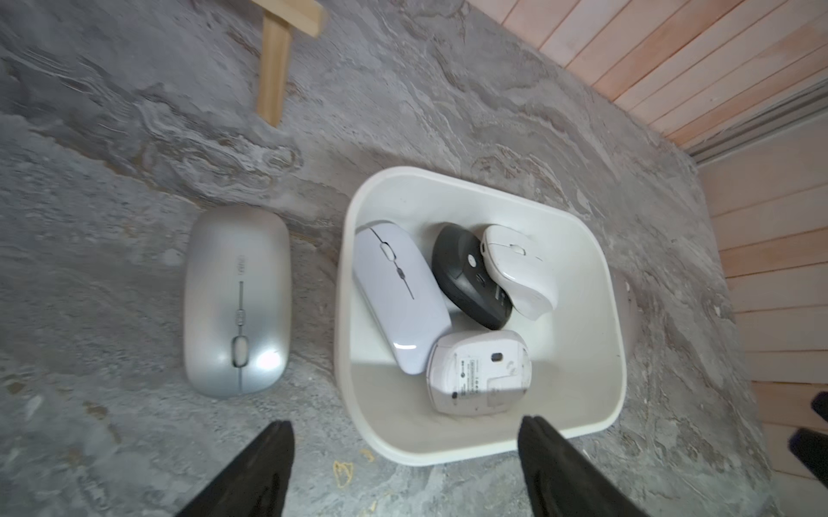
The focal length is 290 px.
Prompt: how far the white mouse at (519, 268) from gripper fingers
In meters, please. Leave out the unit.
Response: 0.174

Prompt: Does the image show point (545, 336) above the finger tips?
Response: yes

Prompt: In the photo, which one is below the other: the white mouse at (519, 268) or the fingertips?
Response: the fingertips

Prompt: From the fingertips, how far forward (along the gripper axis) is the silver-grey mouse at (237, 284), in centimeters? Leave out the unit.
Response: 8.3

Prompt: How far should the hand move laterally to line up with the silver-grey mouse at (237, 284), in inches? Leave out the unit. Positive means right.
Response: -3.9

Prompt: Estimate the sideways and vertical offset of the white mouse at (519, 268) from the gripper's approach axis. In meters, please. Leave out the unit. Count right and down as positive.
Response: (0.091, 0.021)

